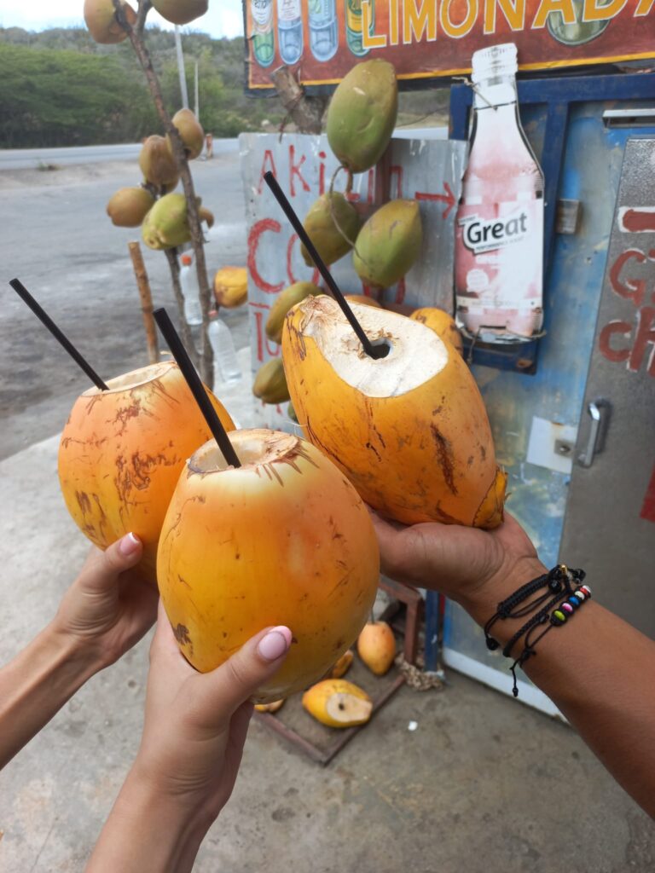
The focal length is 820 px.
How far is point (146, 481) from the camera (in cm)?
59.2
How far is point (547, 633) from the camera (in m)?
0.656
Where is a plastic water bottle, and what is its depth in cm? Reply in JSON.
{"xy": [190, 291], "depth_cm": 217.0}
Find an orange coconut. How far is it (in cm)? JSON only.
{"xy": [267, 557], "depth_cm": 52.2}
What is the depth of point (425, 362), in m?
0.625
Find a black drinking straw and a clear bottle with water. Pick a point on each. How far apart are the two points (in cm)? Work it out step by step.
Black drinking straw: pixel (323, 268), depth ≈ 59.6 cm
Clear bottle with water: pixel (223, 353), depth ≈ 219.0 cm
Offset across the image ≈ 29.2 cm
Depth offset = 219.0 - 59.6 = 159.4 cm
Distance = √(offset across the image² + depth offset²) = √(29.2² + 159.4²) = 162.1 cm
